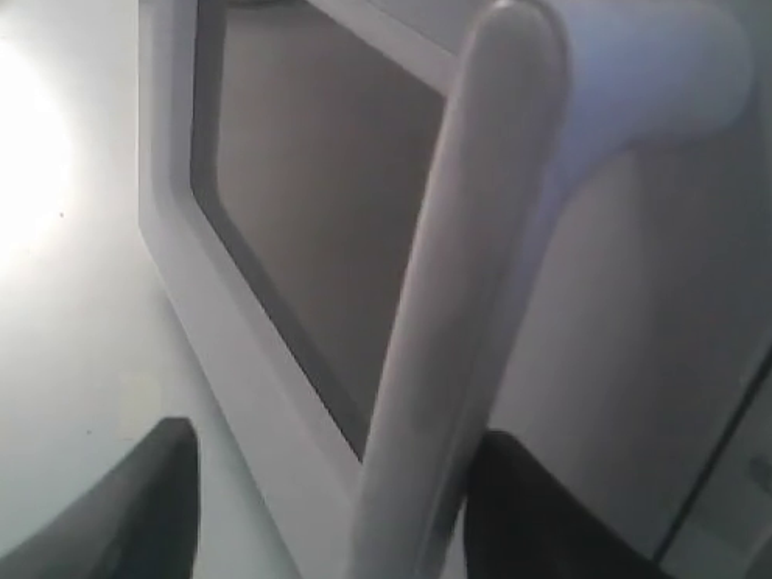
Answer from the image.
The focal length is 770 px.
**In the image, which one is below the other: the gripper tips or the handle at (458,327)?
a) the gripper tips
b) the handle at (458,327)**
a

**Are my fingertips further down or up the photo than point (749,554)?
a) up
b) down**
a

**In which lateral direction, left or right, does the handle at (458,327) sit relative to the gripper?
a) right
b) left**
a

